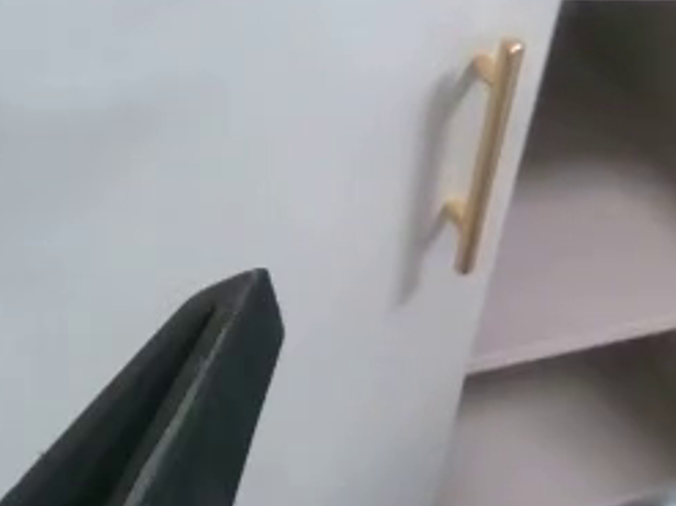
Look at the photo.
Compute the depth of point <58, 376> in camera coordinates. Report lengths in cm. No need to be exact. 50 cm
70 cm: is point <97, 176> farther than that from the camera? no
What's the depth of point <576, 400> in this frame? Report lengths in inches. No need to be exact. 40 in
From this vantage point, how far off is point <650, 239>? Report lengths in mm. 790 mm
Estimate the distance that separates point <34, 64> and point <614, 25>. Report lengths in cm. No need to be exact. 73 cm
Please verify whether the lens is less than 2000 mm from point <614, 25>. yes
